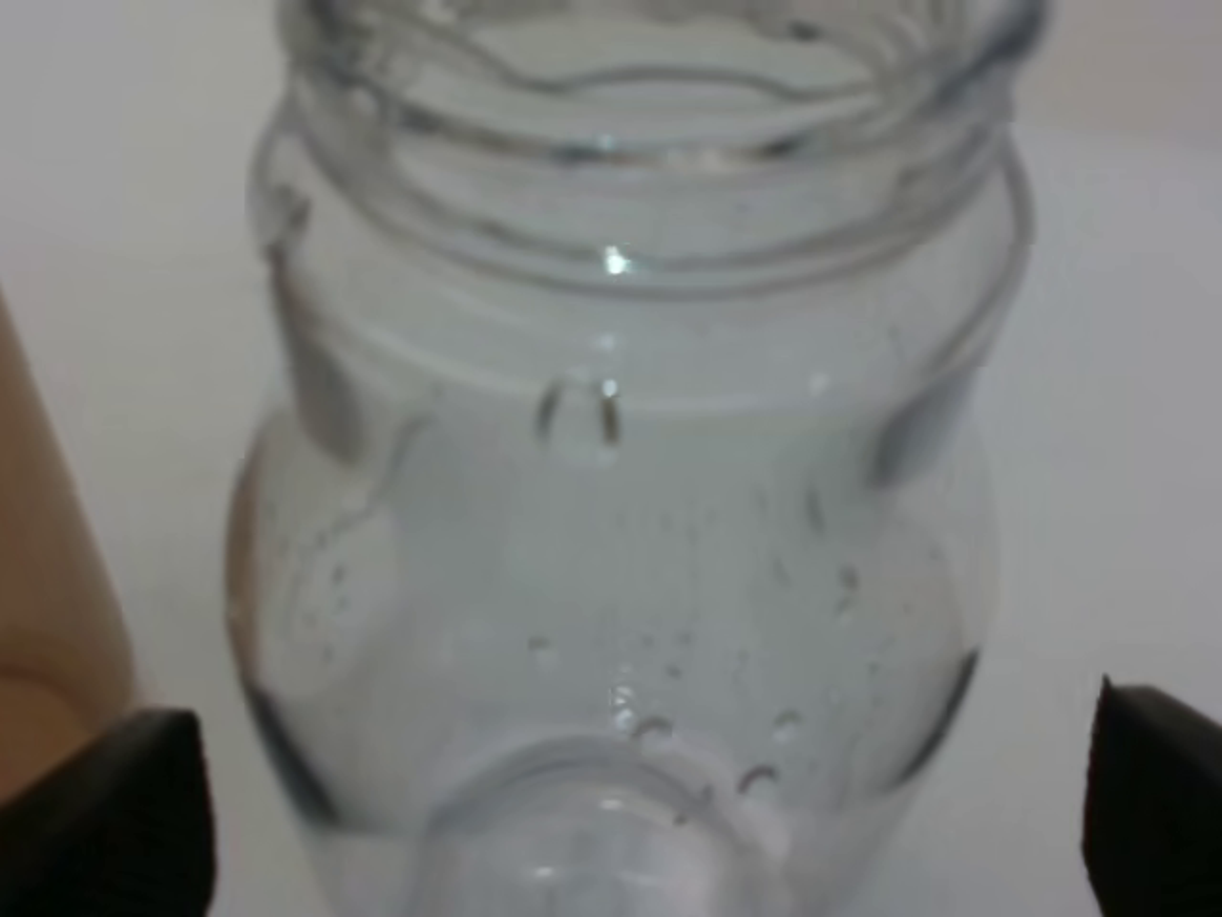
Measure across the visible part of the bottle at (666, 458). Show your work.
True span ≈ 15.7 cm
Edges: (247, 458), (982, 458)
Span in pixels = 982 - 247 = 735 px
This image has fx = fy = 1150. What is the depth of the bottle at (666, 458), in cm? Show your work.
Depth = focal length · true span / span in pixels = 1150 · 15.7 / 735 = 24.6 cm
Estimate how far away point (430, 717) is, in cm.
20.2
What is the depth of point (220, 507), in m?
0.234
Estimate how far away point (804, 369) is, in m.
0.267
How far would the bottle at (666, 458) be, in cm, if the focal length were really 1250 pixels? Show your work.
Depth = focal length · true span / span in pixels = 1250 · 15.7 / 735 = 26.7 cm
